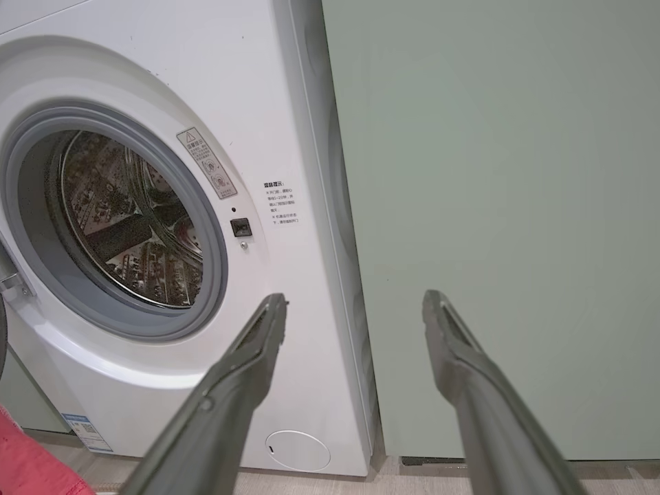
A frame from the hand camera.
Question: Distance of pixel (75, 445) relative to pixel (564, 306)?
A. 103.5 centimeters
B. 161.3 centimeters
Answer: A. 103.5 centimeters

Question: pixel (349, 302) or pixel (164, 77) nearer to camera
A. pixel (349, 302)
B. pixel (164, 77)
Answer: B. pixel (164, 77)

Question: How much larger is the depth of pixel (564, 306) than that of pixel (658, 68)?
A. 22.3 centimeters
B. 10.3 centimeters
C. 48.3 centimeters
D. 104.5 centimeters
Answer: B. 10.3 centimeters

